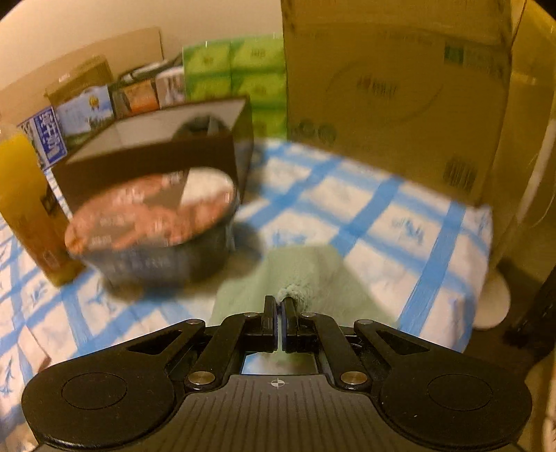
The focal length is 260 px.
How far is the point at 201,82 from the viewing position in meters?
0.521

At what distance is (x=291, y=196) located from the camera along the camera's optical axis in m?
0.389

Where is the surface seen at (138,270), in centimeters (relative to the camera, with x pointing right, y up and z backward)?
(-14.4, -3.1, -24.1)

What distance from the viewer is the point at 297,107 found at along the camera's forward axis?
47.7 centimetres

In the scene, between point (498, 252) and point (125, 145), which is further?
point (498, 252)

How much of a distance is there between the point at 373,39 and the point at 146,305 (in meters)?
0.477

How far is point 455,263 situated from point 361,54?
33.8cm

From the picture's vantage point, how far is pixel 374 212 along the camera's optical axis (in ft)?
1.151

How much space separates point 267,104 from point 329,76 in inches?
6.63

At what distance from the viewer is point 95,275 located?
293 mm

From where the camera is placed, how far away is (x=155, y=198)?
26.0cm

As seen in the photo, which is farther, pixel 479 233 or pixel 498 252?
pixel 498 252

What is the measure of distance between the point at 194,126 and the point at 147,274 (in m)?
0.297

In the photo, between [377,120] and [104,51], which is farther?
[104,51]

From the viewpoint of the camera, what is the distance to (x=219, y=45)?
0.450 metres

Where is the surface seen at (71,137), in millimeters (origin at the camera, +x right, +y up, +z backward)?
(-794, 399, -711)

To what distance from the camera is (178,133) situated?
16.59 inches
